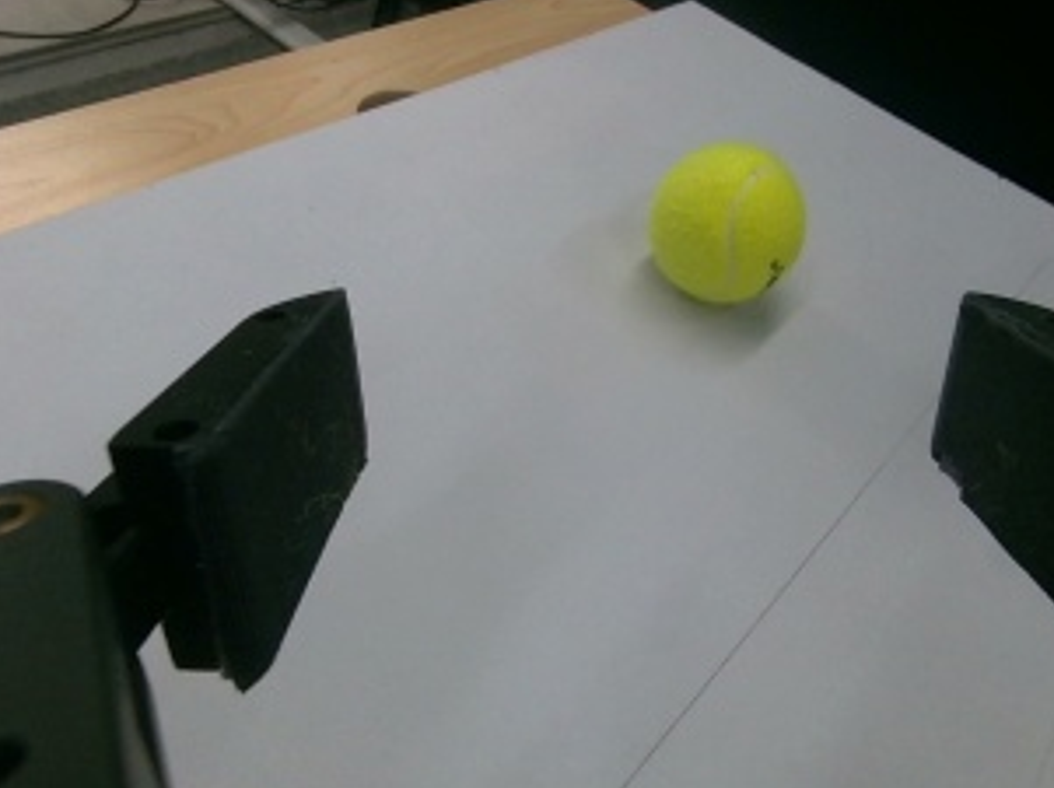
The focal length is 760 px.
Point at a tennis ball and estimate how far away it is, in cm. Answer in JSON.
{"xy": [730, 218], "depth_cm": 29.7}
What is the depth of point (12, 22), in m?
1.57
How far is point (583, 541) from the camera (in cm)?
25.2
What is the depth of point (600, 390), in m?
0.30
